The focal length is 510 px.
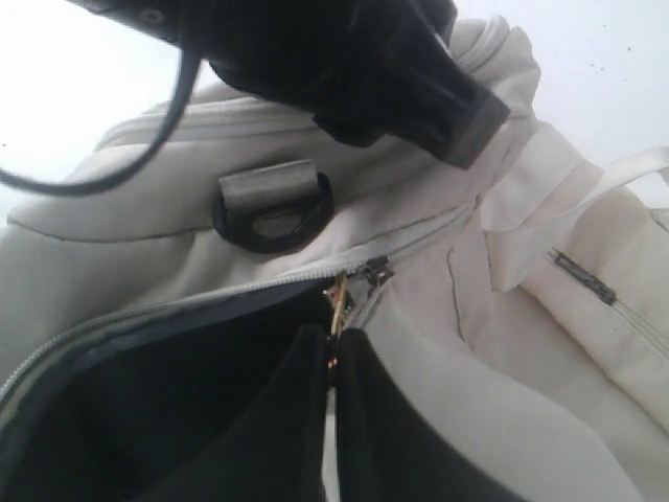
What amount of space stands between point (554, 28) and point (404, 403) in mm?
530

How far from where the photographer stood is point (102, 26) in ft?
1.60

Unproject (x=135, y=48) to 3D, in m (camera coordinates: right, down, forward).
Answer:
(-0.180, -0.166, 0.475)

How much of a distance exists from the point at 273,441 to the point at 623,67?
1.762 feet

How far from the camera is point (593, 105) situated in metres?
0.46

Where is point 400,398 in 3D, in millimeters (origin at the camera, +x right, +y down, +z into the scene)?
(12, 29, 87)

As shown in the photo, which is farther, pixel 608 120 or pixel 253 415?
pixel 608 120

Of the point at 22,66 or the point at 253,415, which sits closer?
the point at 253,415

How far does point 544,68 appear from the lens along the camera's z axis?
0.49m

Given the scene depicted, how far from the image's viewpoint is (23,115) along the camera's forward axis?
42.5cm

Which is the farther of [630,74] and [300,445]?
[630,74]

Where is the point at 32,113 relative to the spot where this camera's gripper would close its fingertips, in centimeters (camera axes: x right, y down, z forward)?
(-24.6, -12.8, 30.7)

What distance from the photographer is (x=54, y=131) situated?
1.375 feet

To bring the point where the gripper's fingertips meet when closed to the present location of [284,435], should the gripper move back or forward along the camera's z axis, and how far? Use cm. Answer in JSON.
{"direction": "back", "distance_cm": 4.6}

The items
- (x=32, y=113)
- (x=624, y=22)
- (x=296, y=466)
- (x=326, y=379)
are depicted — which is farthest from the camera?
(x=624, y=22)

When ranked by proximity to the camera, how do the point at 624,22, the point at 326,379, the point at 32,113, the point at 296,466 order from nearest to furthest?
1. the point at 296,466
2. the point at 326,379
3. the point at 32,113
4. the point at 624,22

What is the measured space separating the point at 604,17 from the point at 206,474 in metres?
0.60

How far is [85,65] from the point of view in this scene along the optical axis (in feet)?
1.51

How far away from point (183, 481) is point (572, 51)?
541 millimetres

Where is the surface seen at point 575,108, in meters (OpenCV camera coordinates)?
(0.215, -0.108, 0.461)

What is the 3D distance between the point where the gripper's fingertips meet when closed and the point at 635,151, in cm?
41.6

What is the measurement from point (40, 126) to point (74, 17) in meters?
0.14

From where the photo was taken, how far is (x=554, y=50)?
1.637 ft

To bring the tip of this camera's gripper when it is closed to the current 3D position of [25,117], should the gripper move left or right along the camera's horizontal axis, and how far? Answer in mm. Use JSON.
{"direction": "left", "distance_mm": 250}

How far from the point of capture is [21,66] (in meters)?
0.46

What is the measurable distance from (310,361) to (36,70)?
0.47 meters

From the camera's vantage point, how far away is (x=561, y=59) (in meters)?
0.49
